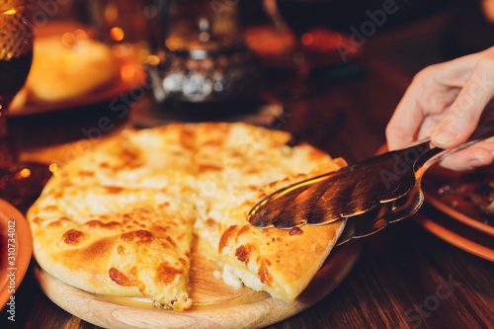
Query: Compute the depth of the round cheese bread seen at column 173, row 208 in camera coordinates.
Result: Approximately 48.7 cm
Query: I'd like the distance from the camera to the point at column 99, row 197.
Result: Approximately 49.6 cm
Query: Is it the point at column 89, row 262 or the point at column 11, row 162 that's farther from the camera?
Result: The point at column 11, row 162
Query: Give me the depth of the point at column 364, row 203.
Result: Approximately 43.0 cm
Query: If you stretched a string from the point at column 364, row 203 straight to the round cheese bread seen at column 173, row 208, how long would it be?
Result: Approximately 15.3 cm
